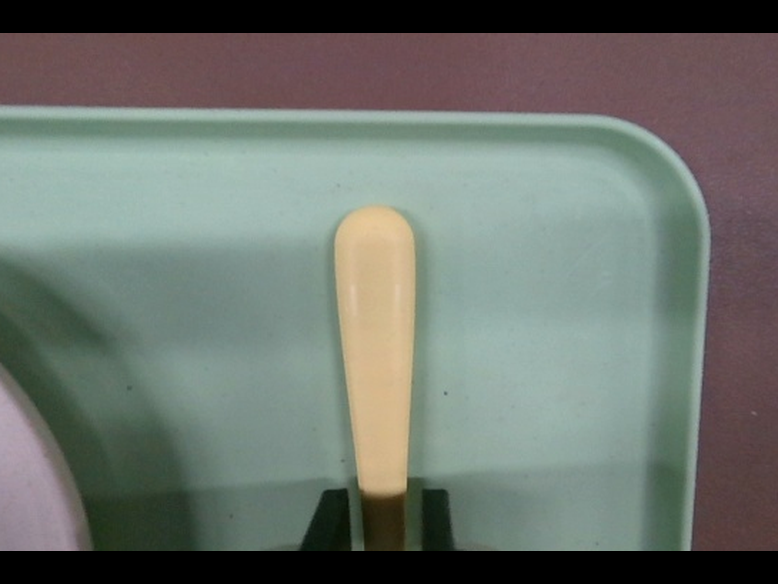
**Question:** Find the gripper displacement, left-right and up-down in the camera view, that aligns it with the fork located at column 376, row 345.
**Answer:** 0.002 meters left and 0.054 meters up, then it's aligned.

